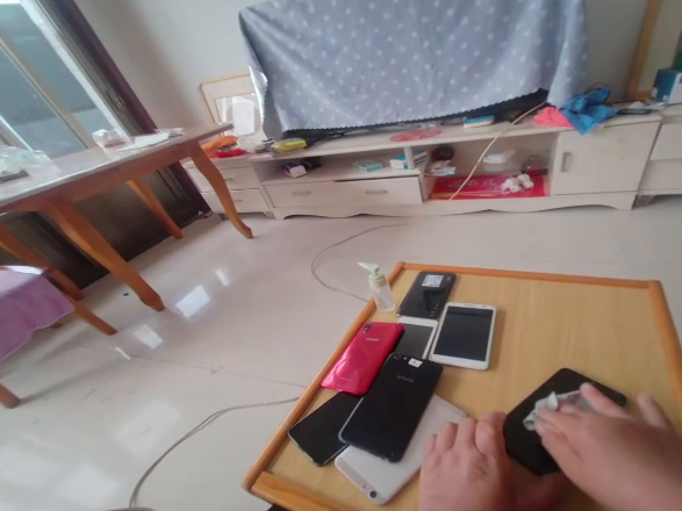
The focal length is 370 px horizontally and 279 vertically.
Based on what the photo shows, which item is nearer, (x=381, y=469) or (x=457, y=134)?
(x=381, y=469)

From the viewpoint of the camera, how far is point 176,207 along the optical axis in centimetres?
275.4

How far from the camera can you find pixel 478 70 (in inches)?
60.36

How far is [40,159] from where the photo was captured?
5.706 ft

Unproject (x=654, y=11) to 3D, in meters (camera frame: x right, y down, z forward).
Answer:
(1.177, -1.214, 1.380)

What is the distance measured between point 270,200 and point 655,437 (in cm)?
218.7

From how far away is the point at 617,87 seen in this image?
5.275ft

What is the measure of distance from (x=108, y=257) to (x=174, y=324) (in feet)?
1.616

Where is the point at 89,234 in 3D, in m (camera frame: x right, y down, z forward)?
(-0.968, -0.105, 1.470)

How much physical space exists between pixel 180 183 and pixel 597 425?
112.19 inches

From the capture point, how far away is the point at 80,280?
234.7 cm

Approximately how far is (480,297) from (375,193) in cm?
135.8

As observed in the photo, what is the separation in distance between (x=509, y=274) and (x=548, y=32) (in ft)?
4.524

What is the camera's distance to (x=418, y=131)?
180.7 cm

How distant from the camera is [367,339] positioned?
569 millimetres

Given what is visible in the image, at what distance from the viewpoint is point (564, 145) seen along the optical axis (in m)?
1.534

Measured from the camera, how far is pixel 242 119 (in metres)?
4.693

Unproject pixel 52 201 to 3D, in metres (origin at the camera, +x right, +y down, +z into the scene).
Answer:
(-0.934, -0.229, 1.242)

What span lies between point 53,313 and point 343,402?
4.634 feet

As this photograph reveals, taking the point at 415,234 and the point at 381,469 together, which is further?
the point at 415,234
